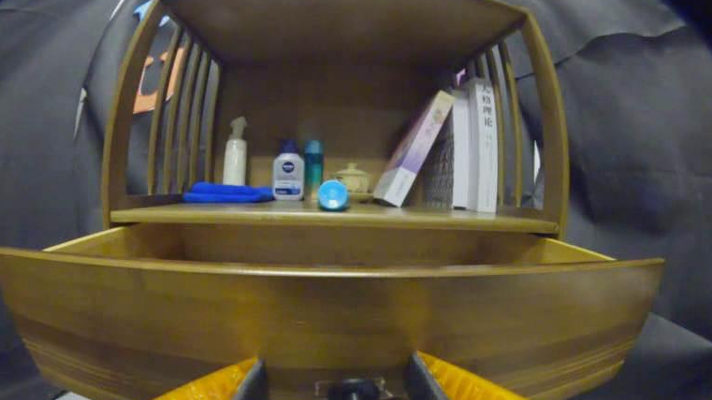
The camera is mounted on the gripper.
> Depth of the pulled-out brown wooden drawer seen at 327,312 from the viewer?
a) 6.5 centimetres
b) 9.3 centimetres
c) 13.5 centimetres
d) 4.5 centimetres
c
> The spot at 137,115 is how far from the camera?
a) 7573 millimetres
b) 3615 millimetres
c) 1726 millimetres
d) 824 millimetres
d
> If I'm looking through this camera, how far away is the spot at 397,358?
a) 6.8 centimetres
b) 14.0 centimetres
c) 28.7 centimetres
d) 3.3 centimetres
b
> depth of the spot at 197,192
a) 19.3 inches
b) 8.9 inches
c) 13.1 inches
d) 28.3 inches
a
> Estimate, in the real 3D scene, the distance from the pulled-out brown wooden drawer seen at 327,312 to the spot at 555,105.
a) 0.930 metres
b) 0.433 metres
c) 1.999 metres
b
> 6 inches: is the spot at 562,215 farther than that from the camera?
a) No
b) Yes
b
